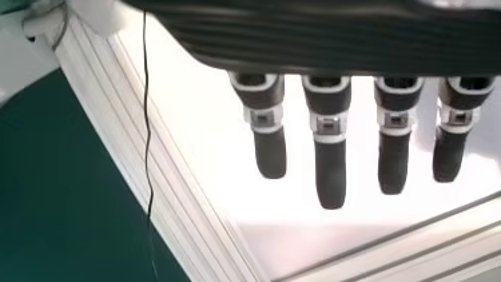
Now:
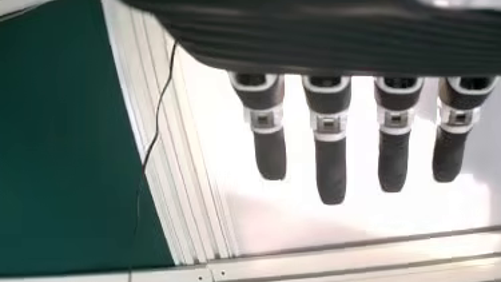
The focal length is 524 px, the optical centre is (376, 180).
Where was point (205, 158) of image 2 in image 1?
[209, 197]
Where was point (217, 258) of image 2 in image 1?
out of view
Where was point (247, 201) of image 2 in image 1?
[263, 227]
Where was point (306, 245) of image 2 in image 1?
[331, 254]
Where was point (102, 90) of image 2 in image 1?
[90, 158]
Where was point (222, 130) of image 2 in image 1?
[218, 165]
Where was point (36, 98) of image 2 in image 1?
[29, 183]
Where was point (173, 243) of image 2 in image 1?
out of view
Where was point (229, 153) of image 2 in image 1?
[231, 185]
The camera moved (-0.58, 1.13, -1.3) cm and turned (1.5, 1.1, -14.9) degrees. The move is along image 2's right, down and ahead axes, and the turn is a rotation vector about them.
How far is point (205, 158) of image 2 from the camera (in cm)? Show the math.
Same point in image 1: (209, 197)
Lens distortion: too large to triangulate
Estimated depth: about 72.4 cm
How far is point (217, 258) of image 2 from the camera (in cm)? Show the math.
Same point in image 1: out of view, so can't triangulate
Estimated depth: about 80.3 cm
